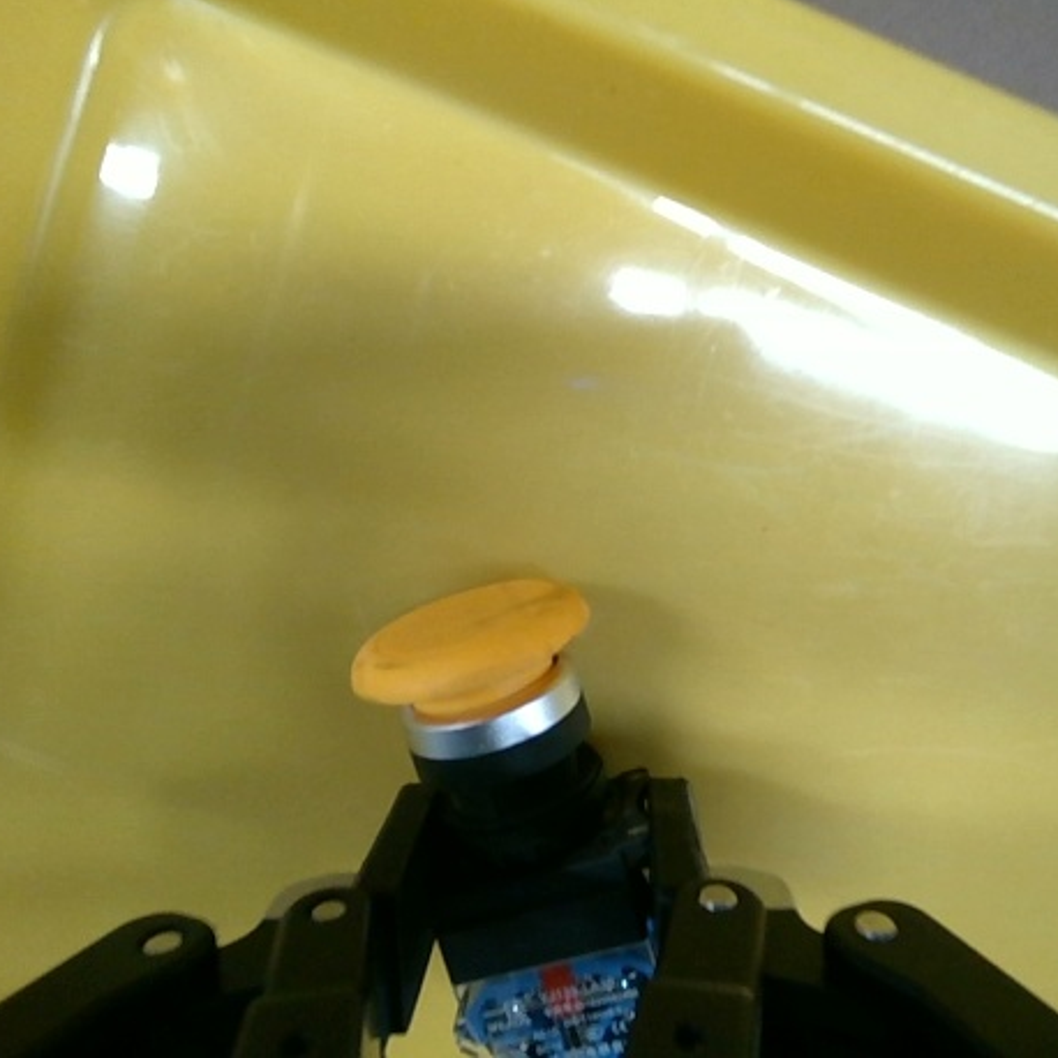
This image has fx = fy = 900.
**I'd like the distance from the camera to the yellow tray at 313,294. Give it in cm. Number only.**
15.2

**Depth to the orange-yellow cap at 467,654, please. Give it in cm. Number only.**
13.5

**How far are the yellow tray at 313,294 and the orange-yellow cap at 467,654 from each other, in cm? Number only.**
6.7

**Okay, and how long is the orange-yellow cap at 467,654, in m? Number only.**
0.036

